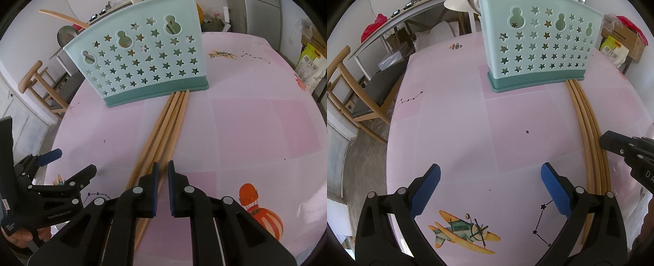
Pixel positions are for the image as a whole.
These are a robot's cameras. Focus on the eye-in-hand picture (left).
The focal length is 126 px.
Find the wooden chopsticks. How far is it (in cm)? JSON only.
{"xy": [170, 122], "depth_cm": 16.0}
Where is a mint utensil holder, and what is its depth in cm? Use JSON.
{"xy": [147, 61], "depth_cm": 14.5}
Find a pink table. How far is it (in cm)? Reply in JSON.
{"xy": [255, 122], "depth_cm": 12.8}
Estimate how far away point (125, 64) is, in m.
0.148
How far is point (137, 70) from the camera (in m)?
0.157
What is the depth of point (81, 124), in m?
0.225
